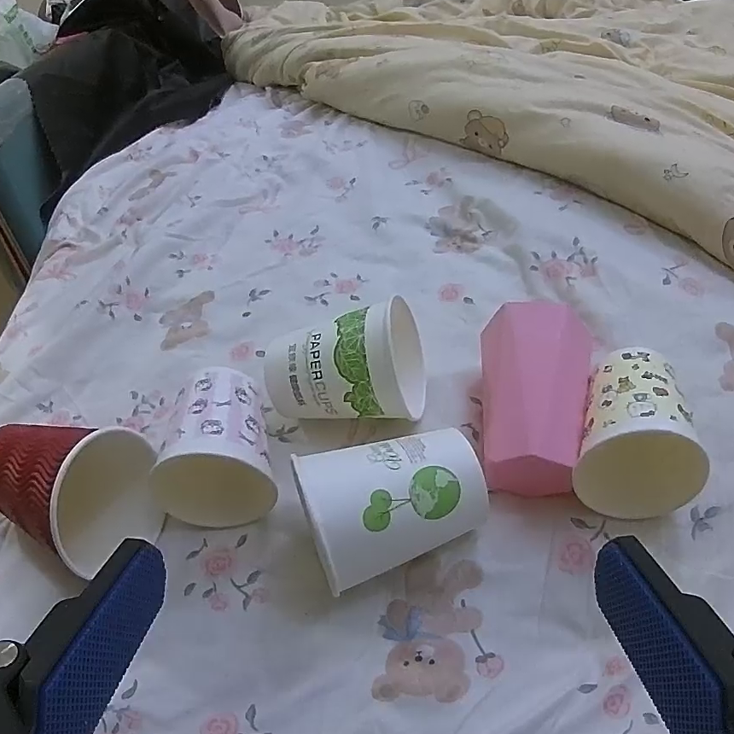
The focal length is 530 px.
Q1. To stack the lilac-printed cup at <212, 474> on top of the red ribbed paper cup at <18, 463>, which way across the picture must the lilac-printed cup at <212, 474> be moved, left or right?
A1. Left

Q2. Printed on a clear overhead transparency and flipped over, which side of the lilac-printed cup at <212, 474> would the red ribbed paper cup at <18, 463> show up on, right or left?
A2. Right

